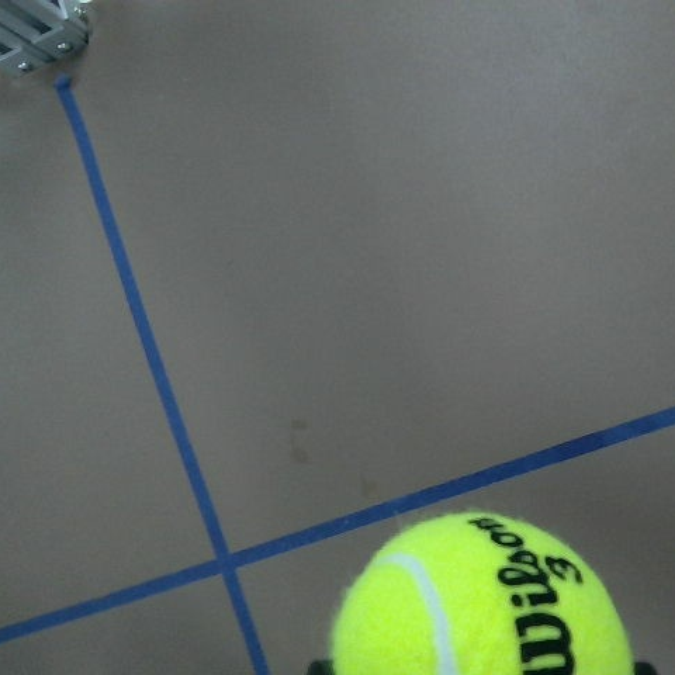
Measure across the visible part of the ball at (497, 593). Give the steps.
Actual span ≈ 5.8 cm
Edges: (346, 593), (608, 593)
Span in the image = 608 - 346 = 262 px
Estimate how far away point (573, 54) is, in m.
0.398
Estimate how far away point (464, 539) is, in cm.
14.2
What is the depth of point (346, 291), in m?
0.417
